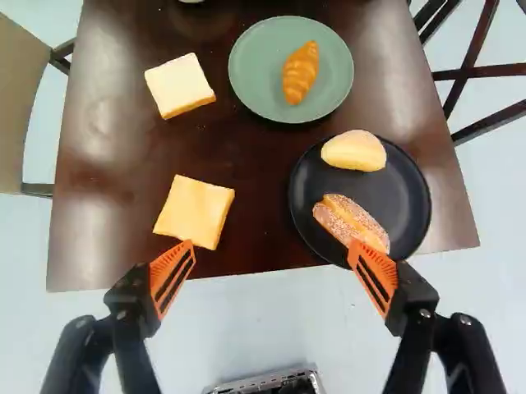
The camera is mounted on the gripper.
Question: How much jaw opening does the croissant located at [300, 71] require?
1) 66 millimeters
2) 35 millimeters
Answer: 1

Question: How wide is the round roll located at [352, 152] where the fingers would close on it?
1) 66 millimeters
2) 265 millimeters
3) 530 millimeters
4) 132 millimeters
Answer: 1

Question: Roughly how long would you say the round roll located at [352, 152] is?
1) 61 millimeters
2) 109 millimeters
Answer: 2

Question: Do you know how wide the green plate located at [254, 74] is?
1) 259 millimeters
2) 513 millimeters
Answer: 1

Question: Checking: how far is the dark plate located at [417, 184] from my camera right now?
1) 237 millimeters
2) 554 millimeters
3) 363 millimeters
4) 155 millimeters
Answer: 3

